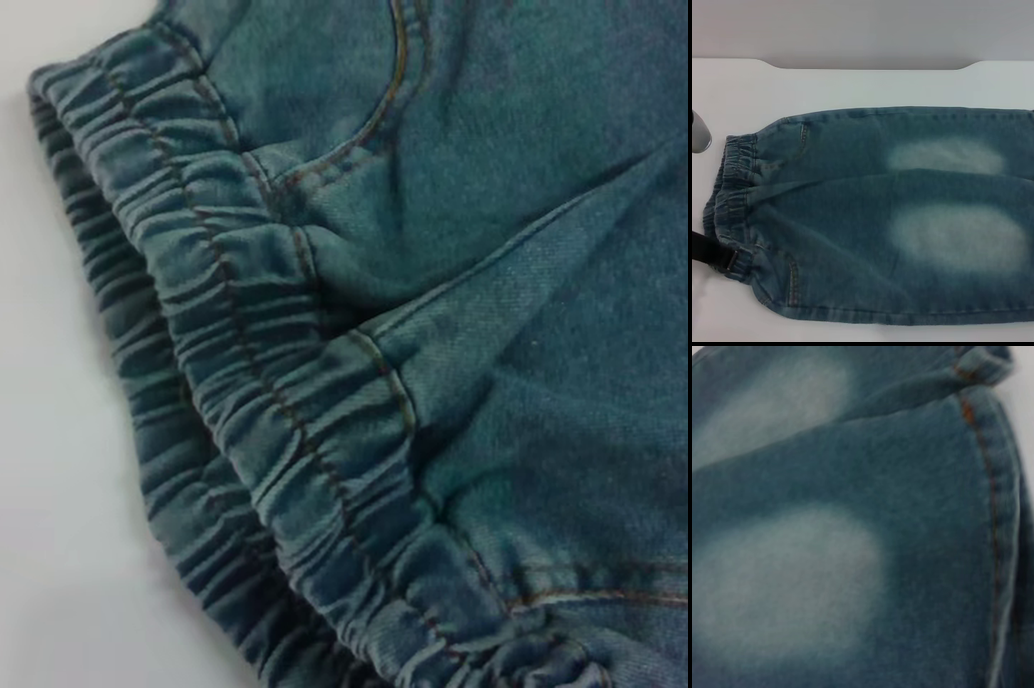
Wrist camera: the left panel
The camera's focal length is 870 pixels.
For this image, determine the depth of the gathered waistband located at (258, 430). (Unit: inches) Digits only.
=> 8.3
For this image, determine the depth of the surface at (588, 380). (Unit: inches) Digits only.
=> 9.4
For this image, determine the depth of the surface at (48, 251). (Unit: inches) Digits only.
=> 9.6
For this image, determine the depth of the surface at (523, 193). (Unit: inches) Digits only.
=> 10.0
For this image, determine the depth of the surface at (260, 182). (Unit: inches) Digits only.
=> 9.3
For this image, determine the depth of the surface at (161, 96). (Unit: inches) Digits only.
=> 9.3
